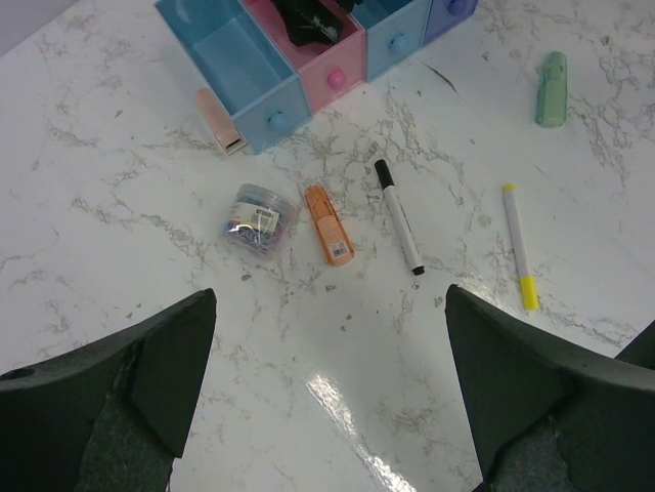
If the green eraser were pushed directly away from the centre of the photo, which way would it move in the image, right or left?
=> right
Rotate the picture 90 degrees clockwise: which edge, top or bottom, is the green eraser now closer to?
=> bottom
